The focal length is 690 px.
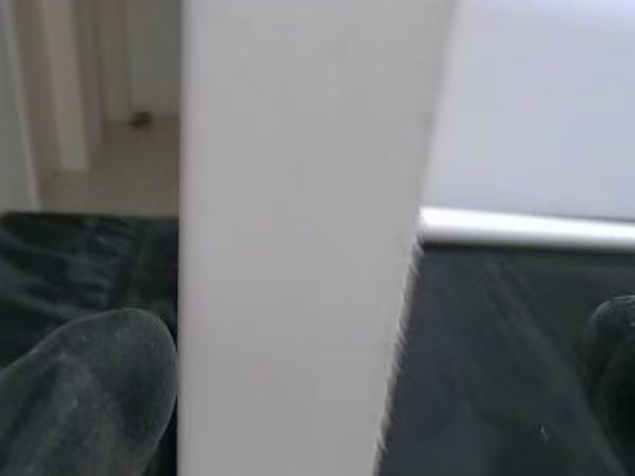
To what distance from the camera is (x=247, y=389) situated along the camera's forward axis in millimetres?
135

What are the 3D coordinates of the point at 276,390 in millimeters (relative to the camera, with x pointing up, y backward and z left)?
(-31, -136, 8)

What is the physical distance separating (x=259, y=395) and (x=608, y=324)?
0.069m

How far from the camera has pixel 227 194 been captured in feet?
0.401

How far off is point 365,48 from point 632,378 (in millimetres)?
66

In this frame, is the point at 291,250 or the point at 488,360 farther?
the point at 488,360

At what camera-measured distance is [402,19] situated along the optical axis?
11.5 cm

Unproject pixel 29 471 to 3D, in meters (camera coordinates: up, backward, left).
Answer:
(-0.021, -0.060, 0.026)

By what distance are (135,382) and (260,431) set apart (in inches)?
2.36

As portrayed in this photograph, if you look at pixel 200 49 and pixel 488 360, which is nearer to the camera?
pixel 200 49

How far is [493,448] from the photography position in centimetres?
39.4

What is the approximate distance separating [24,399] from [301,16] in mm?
73

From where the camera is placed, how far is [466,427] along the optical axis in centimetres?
41.2

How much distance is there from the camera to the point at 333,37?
0.114m

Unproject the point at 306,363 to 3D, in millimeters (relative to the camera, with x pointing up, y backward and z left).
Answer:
(-25, -134, 2)

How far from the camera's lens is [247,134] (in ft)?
0.389

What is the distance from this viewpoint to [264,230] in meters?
0.125

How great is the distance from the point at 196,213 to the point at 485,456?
317 millimetres

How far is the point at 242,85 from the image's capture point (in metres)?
0.116
